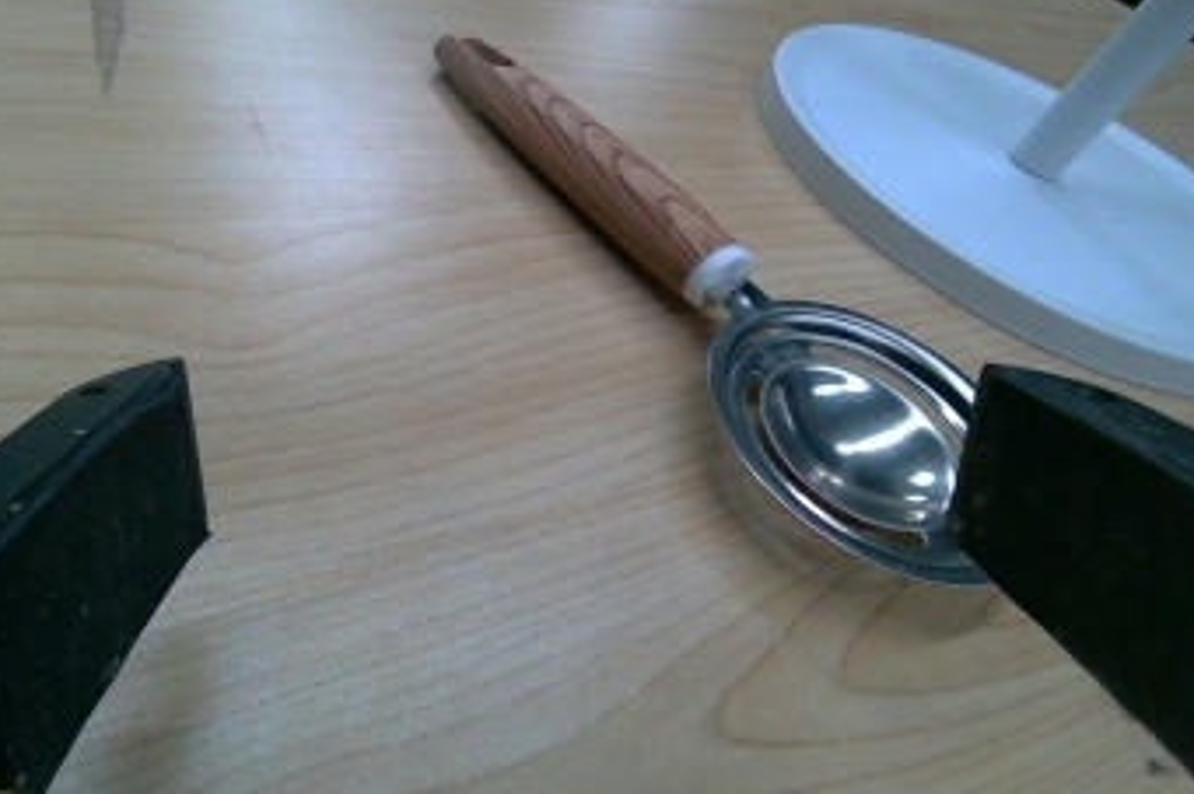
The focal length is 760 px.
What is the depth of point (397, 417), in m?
0.14
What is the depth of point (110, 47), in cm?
20.3
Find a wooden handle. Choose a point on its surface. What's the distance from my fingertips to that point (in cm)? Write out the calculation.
Where the fingertips would meet: at (565, 388), depth ≈ 11.2 cm
Wooden handle: at (639, 208), depth ≈ 18.3 cm
Ahead = object depth - fingertip depth = 18.3 - 11.2 = 7.1 cm
Right of the fingertips ≈ 2.4 cm
Down from the fingertips ≈ -4.2 cm
Total distance = √(ahead² + right² + down²) = √(7.1² + 2.4² + (-4.2)²) = 8.6 cm
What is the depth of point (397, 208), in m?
0.19
